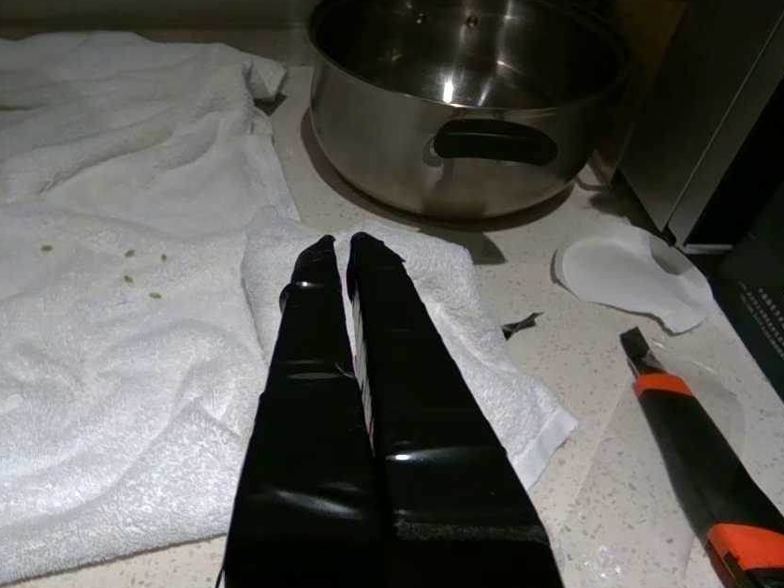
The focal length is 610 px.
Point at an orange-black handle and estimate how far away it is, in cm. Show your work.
Position in the image: (705, 466)
Edges: (677, 495), (737, 455)
Size in pixels = sqrt((737 - 677)**2 + (495 - 455)**2) = 72 px
Actual size ~ 3.7 cm
Depth = focal length * actual size / size in pixels = 610 * 3.7 / 72 = 31.3 cm
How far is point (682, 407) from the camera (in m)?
0.347
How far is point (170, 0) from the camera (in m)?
0.643
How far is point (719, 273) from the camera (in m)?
0.421
